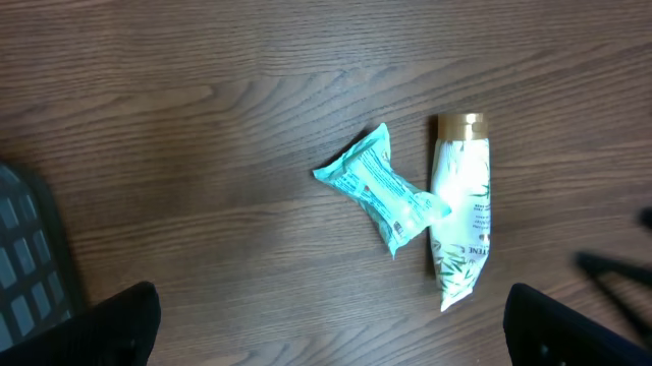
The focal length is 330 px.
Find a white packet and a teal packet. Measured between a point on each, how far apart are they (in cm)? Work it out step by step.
White packet: at (460, 232), depth ≈ 34.4 cm
Teal packet: at (403, 208), depth ≈ 33.0 cm
Difference in the image plane ≈ 6.8 cm
Depth difference = 34.4 − 33.0 = 1.4 cm
Total distance = √(difference in the image plane² + depth difference²) = √(6.8² + 1.4²) = 6.9 cm
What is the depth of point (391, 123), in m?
0.351
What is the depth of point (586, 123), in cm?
38.6
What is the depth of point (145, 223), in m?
0.329
